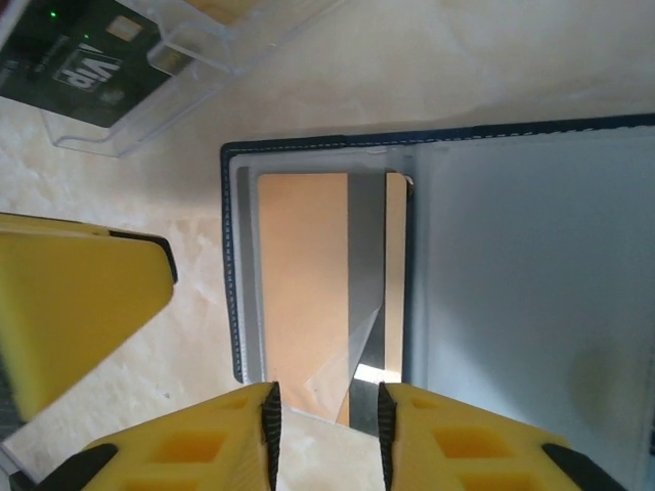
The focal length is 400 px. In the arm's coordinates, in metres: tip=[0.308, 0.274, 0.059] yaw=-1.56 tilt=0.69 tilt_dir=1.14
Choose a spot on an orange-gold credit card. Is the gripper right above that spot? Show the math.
Orange-gold credit card: pixel (307, 276)
Where the gripper would land: (401, 349)
Offset right in the picture ~ -0.036 m
Offset up in the picture ~ 0.017 m
Picture right, in the arm's axes = (cos(yaw), sin(yaw)) = (cos(-1.56), sin(-1.56)) = (0.011, -1.000)
Picture up, in the arm's axes = (-sin(yaw), cos(yaw)) = (1.000, 0.011)
Move = offset right * picture right + offset up * picture up = -0.036 * (0.011, -1.000) + 0.017 * (1.000, 0.011) = (0.017, 0.036) m
New position = tip + move = (0.308, 0.274) + (0.017, 0.036) = (0.325, 0.310) m
Length of the move = sqrt(0.017**2 + 0.036**2) = 0.040 m
Lined up (within 0.02 m)? 0.040 >= 0.02, so no
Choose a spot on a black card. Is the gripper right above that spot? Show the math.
Black card: pixel (92, 65)
Where the gripper would land: (401, 349)
Offset right in the picture ~ -0.130 m
Offset up in the picture ~ 0.096 m
Picture right, in the arm's axes = (cos(yaw), sin(yaw)) = (cos(-1.56), sin(-1.56)) = (0.011, -1.000)
Picture up, in the arm's axes = (-sin(yaw), cos(yaw)) = (1.000, 0.011)
Move = offset right * picture right + offset up * picture up = -0.130 * (0.011, -1.000) + 0.096 * (1.000, 0.011) = (0.095, 0.131) m
New position = tip + move = (0.308, 0.274) + (0.095, 0.131) = (0.403, 0.405) m
Length of the move = sqrt(0.095**2 + 0.131**2) = 0.162 m
Lined up (within 0.02 m)? 0.162 >= 0.02, so no
